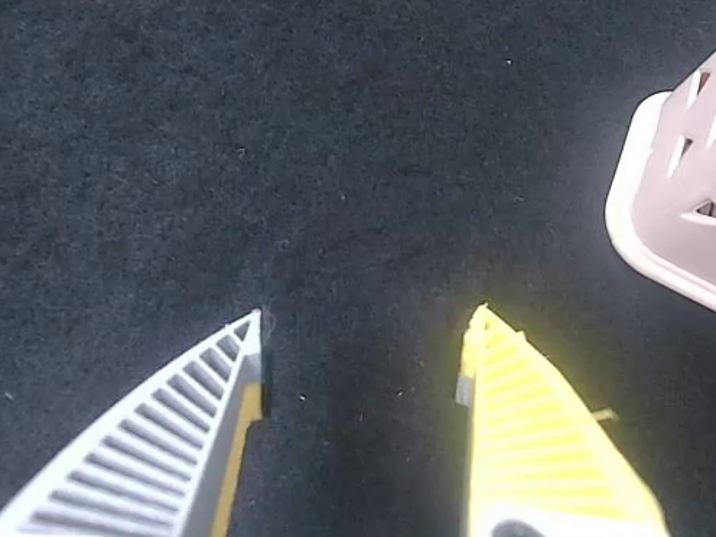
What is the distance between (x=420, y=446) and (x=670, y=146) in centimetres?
11.1

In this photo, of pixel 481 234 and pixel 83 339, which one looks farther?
pixel 481 234

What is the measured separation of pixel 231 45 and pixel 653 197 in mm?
131

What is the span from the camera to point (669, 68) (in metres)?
0.233

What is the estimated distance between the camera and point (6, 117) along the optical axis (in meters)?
0.174

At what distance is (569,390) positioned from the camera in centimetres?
11.0

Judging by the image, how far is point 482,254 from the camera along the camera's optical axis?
19.3 cm

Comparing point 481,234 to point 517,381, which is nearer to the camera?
point 517,381

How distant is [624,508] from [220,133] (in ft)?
0.468

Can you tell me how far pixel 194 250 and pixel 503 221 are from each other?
9.1 cm

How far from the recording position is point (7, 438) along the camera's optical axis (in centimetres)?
15.1

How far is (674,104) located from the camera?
20.1 centimetres

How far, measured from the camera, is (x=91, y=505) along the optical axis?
0.272 ft

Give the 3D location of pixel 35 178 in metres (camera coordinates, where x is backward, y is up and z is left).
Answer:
(-0.171, 0.024, 0.085)

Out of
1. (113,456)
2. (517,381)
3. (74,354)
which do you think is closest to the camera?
(113,456)

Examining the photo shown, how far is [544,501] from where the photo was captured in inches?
3.49

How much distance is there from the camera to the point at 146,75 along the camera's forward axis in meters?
0.187

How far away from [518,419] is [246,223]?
10.1 cm

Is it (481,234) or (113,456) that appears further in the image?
(481,234)

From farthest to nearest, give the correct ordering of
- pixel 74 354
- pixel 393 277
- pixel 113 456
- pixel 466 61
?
pixel 466 61 > pixel 393 277 > pixel 74 354 > pixel 113 456

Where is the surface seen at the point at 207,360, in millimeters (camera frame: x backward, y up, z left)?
(-116, -16, 27)

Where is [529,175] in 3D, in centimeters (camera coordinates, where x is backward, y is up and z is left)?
(-20.5, 2.9, -5.3)
